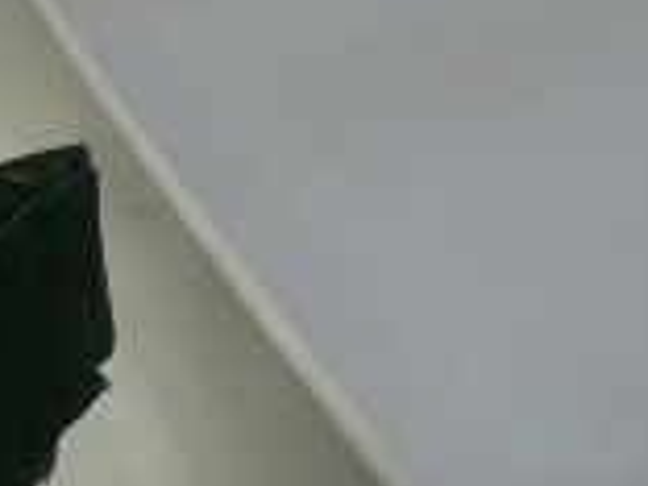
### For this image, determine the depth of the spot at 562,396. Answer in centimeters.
21.6 centimeters

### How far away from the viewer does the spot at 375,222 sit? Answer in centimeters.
26.6 centimeters

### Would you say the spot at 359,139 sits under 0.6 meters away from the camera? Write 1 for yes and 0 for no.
1

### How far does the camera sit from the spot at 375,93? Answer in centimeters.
31.4 centimeters

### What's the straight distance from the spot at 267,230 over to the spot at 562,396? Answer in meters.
0.098 meters

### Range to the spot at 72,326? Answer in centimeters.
8.8 centimeters

